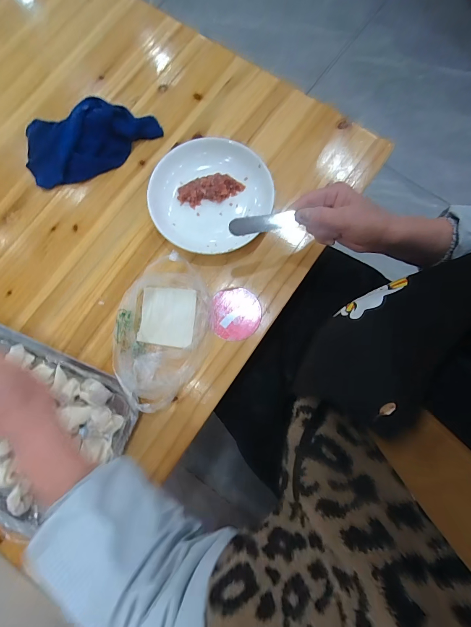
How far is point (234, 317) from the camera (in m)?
0.436
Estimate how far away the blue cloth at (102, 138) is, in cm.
47.3
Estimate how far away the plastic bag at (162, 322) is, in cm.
42.1
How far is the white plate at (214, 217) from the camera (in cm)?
46.0
